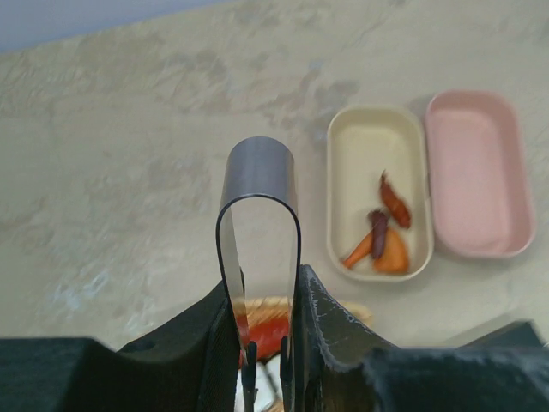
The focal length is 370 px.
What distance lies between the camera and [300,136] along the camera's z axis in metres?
0.44

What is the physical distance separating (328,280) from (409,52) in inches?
12.38

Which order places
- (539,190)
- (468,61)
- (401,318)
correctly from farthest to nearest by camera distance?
(468,61) → (539,190) → (401,318)

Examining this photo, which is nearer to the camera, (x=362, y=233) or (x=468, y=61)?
(x=362, y=233)

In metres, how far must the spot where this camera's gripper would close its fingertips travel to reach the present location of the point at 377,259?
0.25

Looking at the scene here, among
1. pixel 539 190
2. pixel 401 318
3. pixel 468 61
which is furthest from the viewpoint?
pixel 468 61

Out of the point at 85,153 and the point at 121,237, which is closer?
the point at 121,237

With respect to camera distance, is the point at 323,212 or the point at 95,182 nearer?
the point at 323,212

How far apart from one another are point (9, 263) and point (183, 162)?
215 millimetres

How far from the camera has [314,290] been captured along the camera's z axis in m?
0.12

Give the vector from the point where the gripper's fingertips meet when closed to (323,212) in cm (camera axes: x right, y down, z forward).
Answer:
(5.5, -1.8, 26.1)

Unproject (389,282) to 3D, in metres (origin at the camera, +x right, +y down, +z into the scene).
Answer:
(0.122, 0.081, 0.381)

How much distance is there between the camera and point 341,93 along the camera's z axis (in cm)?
45.7

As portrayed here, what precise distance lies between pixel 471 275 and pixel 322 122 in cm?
24.0

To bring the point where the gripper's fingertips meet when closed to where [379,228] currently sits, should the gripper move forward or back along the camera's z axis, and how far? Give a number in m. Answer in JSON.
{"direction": "forward", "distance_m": 0.209}

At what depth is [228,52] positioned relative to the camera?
48.4cm

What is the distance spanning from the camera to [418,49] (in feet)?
1.55

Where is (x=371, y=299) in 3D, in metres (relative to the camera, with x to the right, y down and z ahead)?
(0.101, 0.097, 0.377)

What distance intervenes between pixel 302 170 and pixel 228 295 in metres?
0.33

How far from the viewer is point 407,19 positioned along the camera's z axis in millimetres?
489

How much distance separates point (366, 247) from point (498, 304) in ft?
0.50

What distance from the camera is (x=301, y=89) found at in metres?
0.46

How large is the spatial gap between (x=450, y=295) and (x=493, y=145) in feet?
0.61

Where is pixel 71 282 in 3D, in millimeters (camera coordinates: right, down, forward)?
(-215, 82, 400)

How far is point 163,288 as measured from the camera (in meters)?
0.39

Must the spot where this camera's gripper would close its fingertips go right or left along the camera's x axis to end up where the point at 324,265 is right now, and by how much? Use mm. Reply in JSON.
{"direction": "right", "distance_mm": 54}

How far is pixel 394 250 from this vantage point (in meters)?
0.37
